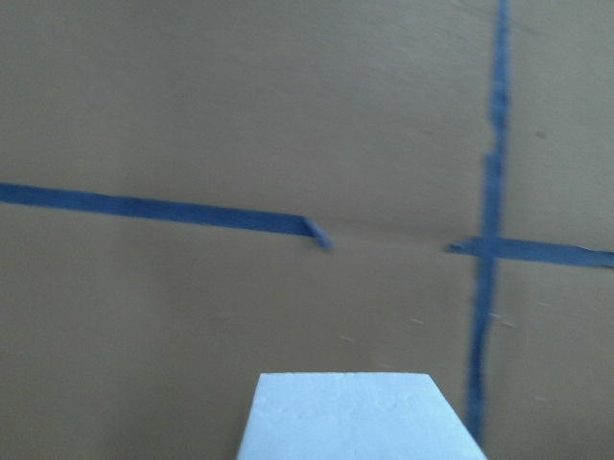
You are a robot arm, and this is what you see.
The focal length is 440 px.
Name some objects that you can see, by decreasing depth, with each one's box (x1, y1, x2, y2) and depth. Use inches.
1. blue tape: [0, 183, 332, 251], 8.8 in
2. blue tape: [448, 238, 614, 268], 8.6 in
3. blue tape: [466, 0, 509, 443], 8.6 in

